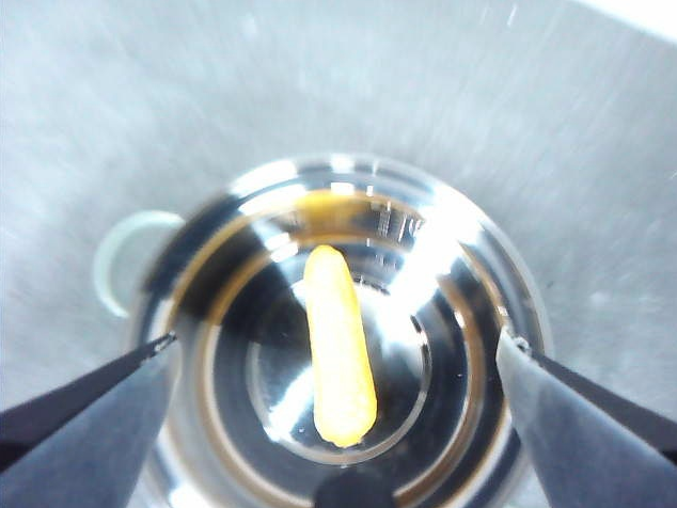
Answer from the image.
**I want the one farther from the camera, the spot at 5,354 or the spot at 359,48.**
spot at 359,48

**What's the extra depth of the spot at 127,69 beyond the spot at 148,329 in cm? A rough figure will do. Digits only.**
20

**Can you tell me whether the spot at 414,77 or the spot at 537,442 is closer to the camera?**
spot at 537,442

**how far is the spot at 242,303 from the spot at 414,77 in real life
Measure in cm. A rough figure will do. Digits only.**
28

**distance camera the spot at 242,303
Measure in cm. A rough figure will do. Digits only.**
34

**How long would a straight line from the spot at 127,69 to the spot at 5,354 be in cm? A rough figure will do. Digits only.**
28

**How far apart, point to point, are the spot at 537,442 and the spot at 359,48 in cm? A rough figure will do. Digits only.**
44

